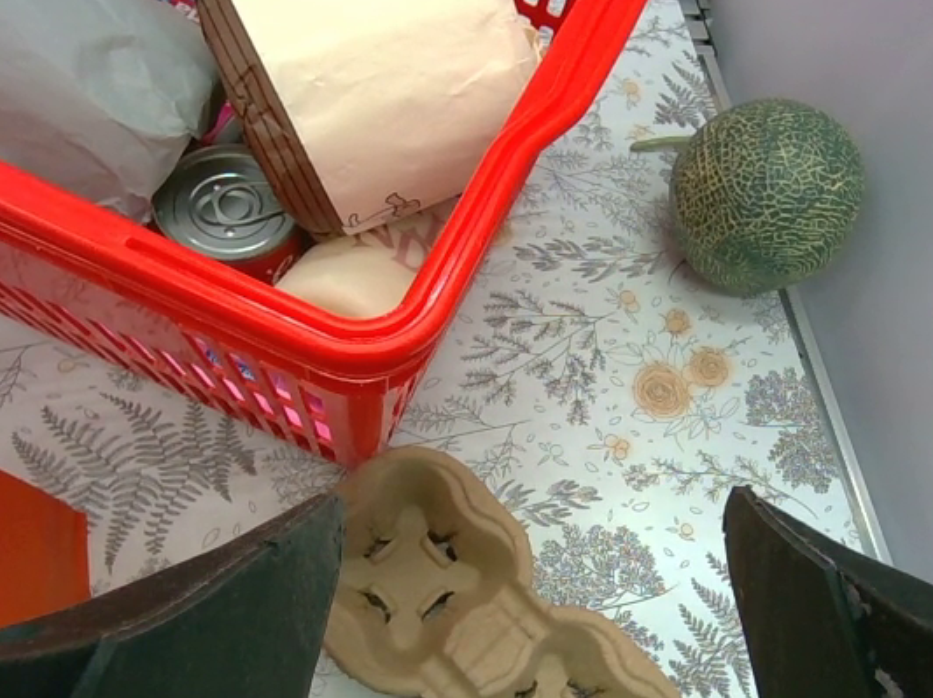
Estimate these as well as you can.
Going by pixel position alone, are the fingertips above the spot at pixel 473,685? yes
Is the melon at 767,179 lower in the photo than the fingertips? no
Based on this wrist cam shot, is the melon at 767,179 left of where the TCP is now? no
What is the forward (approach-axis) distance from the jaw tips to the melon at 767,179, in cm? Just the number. 28.0
